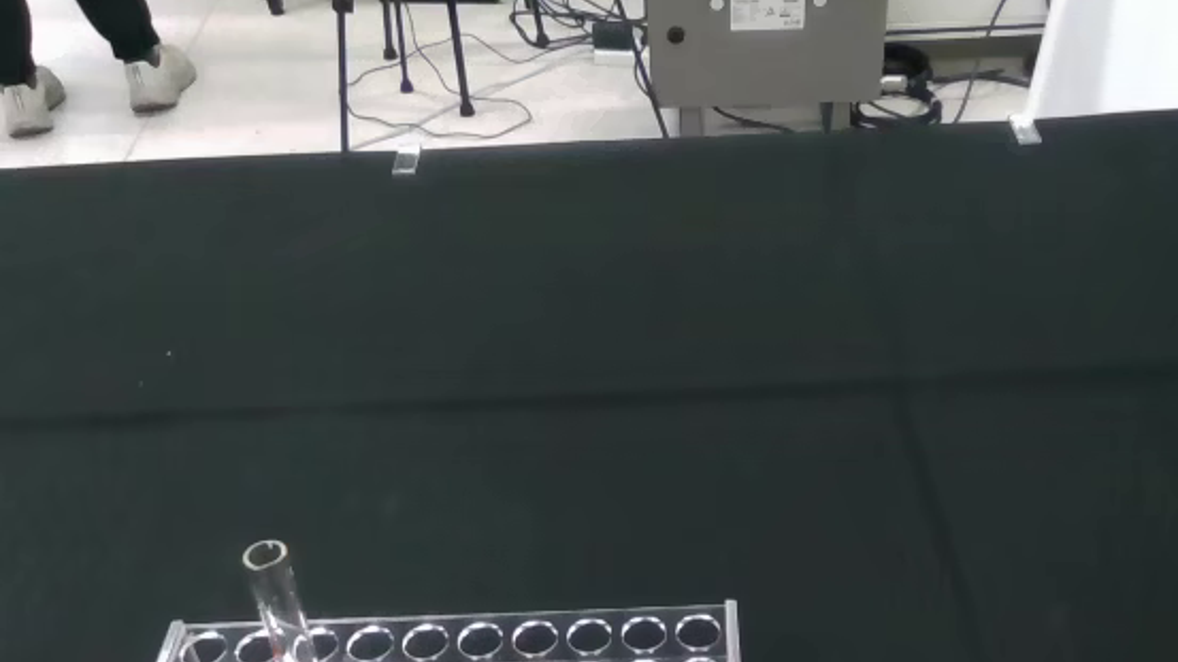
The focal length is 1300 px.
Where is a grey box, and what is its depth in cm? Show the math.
Pixel: (765, 15)
Opposite edges: (648, 18), (885, 18)
Size in pixels = 885 − 648 = 237 px
Physical size ≈ 41.1 cm
Depth = focal length × physical size ÷ size in pixels = 1300 × 41.1 ÷ 237 = 225.4 cm
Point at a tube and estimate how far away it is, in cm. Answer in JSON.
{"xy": [282, 635], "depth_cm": 52.1}
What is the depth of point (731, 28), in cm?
225.4
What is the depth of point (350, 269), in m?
0.93
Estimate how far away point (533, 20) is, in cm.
307.5
